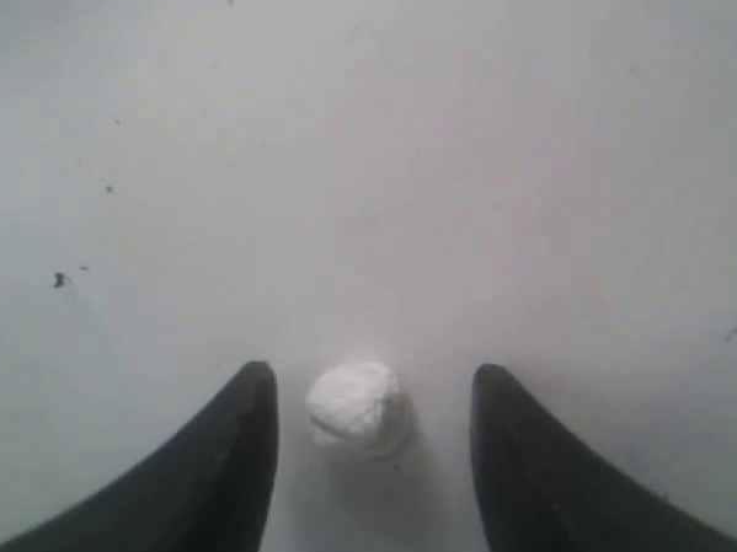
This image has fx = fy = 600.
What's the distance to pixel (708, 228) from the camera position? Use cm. The z-distance from the camera to pixel (708, 228) is 11.8 centimetres.
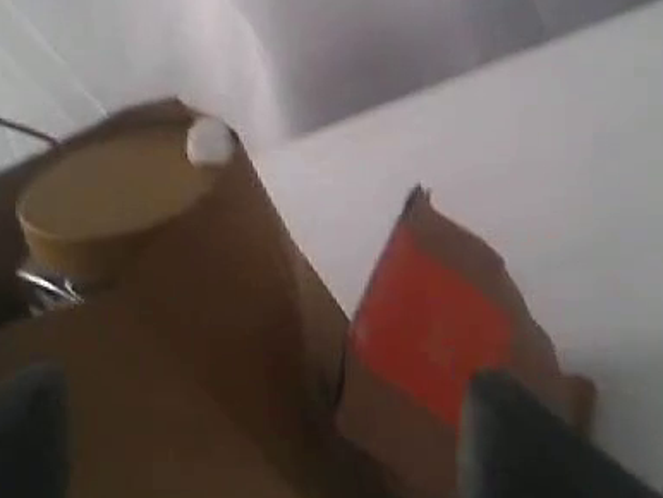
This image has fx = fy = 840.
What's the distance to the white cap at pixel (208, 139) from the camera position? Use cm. The z-distance from the camera to the white cap at pixel (208, 139) is 33.9 centimetres.
